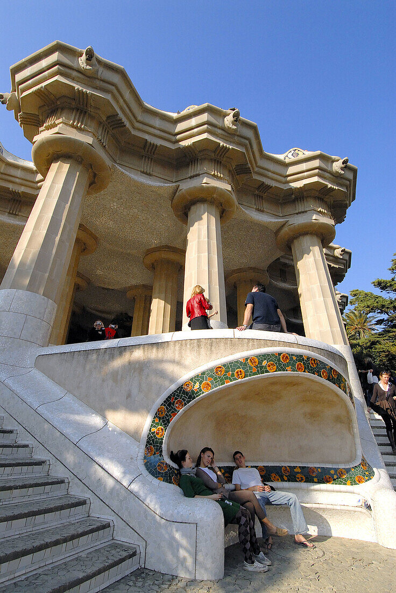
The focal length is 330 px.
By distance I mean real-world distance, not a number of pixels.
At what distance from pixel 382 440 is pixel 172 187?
9796 mm

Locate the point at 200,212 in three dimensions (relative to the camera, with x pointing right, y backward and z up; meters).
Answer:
(0.08, -10.94, 2.80)

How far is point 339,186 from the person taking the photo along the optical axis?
13.0 m

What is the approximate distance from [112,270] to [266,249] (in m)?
7.94

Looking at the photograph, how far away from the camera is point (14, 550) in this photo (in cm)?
270

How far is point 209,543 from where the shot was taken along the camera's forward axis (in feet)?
11.1

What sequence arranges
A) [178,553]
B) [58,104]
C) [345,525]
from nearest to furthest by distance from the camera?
[178,553] < [345,525] < [58,104]

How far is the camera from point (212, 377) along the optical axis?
192 inches

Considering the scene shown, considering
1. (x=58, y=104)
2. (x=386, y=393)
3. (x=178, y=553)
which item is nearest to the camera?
(x=178, y=553)

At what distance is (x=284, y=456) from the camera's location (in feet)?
19.7

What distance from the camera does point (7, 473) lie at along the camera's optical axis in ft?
12.6

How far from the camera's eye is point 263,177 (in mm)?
13023

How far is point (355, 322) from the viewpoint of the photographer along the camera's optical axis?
3925 centimetres

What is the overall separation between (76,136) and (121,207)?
149 inches

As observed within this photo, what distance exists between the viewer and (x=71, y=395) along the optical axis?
17.6 feet

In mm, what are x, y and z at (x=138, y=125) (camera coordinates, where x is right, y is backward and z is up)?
(-2040, -11195, 5790)

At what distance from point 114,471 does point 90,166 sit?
8.69 metres

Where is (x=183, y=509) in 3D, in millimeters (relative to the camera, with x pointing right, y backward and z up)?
(-155, -3586, -2318)

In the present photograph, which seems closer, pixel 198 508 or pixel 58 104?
pixel 198 508

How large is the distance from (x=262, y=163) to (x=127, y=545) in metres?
12.8

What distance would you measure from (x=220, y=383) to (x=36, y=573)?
2.88 metres

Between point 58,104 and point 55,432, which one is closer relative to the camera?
point 55,432

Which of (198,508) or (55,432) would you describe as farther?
(55,432)
